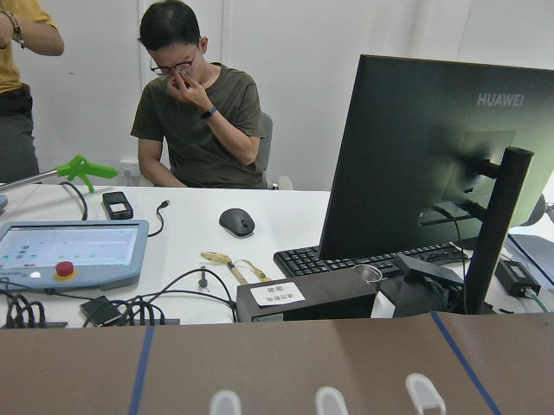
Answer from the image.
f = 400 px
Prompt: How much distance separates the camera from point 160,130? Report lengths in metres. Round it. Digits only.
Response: 1.51

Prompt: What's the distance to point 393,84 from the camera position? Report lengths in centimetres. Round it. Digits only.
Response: 52

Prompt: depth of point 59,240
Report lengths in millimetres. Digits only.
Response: 816

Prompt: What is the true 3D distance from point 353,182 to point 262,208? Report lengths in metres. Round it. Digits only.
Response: 0.54

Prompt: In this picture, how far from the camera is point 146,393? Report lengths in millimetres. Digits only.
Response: 429

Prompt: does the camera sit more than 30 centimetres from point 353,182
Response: yes

